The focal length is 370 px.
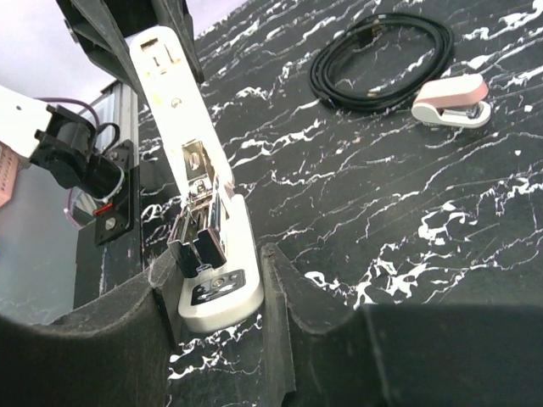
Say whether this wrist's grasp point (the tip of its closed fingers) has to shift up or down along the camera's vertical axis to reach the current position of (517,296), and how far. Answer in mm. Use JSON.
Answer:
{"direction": "down", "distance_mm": 49}

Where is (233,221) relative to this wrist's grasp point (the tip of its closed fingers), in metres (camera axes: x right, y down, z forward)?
(0.004, -0.011, 0.007)

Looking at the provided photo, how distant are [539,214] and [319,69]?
29.0 centimetres

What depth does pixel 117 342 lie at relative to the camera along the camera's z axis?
6.4 centimetres

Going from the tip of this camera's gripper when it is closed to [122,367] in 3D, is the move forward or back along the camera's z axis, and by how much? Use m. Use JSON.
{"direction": "back", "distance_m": 0.081}

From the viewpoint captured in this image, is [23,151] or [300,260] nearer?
[300,260]

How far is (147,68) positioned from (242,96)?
359 millimetres

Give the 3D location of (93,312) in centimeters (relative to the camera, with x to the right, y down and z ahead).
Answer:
(-3.8, 2.3, 7.5)

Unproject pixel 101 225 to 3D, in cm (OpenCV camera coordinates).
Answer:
(-26.2, 3.3, 54.5)

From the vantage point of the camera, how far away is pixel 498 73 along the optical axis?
38.1 centimetres

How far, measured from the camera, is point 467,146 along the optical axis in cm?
35.6

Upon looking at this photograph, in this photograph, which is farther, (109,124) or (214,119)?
(109,124)

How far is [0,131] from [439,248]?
50.5cm

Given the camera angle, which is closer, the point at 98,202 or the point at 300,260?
the point at 300,260

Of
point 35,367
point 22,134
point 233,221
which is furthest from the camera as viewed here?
point 22,134

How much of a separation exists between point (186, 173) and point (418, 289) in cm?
22.8

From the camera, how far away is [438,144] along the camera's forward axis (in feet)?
1.215

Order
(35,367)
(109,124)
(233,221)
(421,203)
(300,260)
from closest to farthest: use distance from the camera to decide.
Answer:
(35,367), (233,221), (421,203), (300,260), (109,124)

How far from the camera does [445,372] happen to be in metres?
0.031

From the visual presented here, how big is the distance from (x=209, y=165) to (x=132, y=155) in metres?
0.477

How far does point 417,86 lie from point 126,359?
16.37 inches

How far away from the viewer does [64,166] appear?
1.550 ft

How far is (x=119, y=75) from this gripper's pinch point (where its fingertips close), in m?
0.161

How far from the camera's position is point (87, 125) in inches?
19.70

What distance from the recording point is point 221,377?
345 mm

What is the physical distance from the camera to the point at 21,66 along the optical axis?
2.249ft

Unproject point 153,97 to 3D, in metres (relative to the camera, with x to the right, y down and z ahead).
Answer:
(-0.066, -0.059, 0.200)
